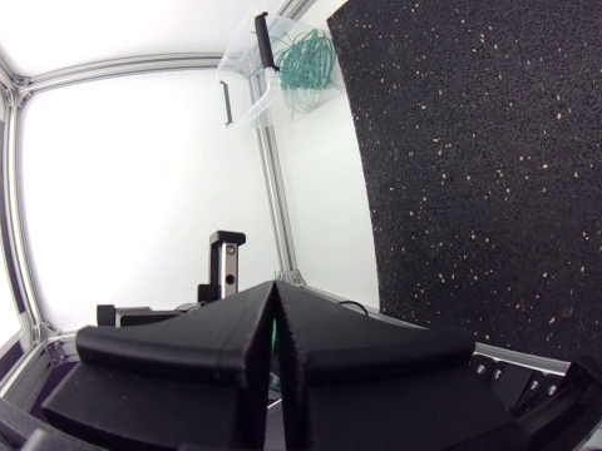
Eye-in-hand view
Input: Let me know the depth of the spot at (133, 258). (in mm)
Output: Somewhere near 644 mm.
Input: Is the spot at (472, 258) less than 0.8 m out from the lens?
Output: Yes.
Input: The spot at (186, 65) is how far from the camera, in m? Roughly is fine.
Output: It's 0.67 m away.
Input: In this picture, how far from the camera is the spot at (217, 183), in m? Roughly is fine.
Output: Its depth is about 0.76 m.
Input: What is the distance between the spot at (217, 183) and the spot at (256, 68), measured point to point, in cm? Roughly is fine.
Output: ~36 cm
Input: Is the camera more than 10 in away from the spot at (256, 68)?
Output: Yes.
